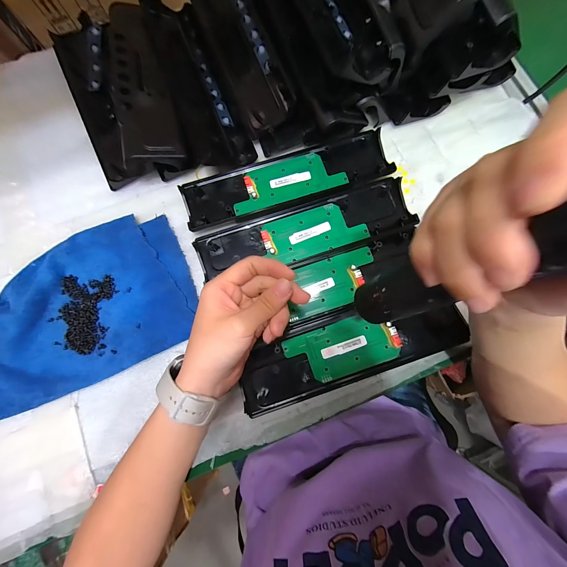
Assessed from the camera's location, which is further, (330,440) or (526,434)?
(330,440)

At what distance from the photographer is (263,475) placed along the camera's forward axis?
0.37 metres

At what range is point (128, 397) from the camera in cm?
28.1

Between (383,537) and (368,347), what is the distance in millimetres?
149

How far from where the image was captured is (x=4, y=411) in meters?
0.27

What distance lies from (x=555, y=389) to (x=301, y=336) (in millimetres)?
217

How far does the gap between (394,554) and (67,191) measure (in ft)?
1.58

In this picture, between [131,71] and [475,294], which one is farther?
[131,71]

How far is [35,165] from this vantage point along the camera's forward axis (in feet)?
1.05

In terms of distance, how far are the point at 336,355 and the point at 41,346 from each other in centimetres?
32.1

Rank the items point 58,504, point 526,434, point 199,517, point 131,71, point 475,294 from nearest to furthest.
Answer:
point 475,294 → point 526,434 → point 58,504 → point 131,71 → point 199,517

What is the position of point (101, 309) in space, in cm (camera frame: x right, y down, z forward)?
(-20.5, 2.9, 29.3)

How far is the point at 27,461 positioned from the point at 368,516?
1.109ft

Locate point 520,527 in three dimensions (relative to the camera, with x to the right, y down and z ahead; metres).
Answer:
(0.168, 0.173, 0.184)

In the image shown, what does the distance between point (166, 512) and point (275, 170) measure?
0.36 meters

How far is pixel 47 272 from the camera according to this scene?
28.9 centimetres

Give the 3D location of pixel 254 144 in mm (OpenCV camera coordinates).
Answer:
(-36, -175, 326)

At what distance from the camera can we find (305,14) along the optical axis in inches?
10.25

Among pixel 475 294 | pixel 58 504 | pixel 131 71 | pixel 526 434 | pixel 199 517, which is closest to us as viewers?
pixel 475 294

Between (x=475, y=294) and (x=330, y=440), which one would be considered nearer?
(x=475, y=294)

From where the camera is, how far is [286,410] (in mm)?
278

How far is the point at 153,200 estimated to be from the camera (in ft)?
1.06

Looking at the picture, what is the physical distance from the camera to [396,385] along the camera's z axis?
11.16 inches
